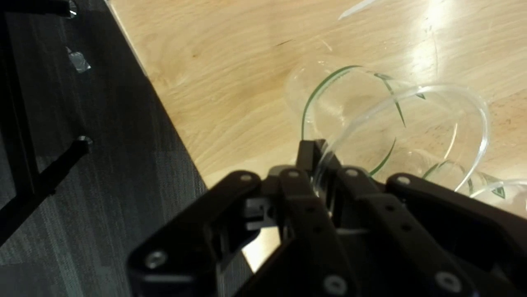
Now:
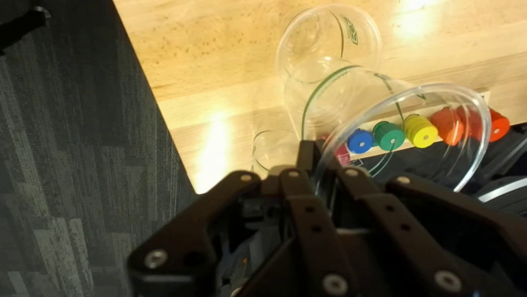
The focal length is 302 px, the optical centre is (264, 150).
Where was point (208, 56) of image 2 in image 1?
hidden
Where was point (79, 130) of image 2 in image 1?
[122, 243]
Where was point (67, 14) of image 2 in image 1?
[107, 136]
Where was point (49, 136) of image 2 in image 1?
[93, 255]
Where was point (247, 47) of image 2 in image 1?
hidden
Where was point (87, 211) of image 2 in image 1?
out of view
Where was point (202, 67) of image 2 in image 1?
hidden
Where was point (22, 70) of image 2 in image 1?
[67, 195]
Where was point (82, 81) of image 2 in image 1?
[124, 196]
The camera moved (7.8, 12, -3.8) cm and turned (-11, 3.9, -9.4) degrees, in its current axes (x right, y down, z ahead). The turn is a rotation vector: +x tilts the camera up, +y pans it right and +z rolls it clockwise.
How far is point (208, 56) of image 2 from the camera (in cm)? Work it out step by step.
In image 1: hidden, so can't triangulate
Depth ~ 34.6 cm
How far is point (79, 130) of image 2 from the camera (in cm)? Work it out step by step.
In image 1: (122, 243)
Lens distortion: small
With the camera's turn undone = (122, 243) rotated by (11, -3.9, 9.4) degrees = (92, 159)
Disparity in y = 159 - 130 = 29 px
Pixels from centre = 159 - 150 = 9 px
Depth = (focal length * move down - pixels from centre * move ahead) / disparity = (302 * 12 - 9 * (-3.8)) / 29 = (3624 - (-34.2)) / 29 = 3658.2 / 29 = 126.1 cm
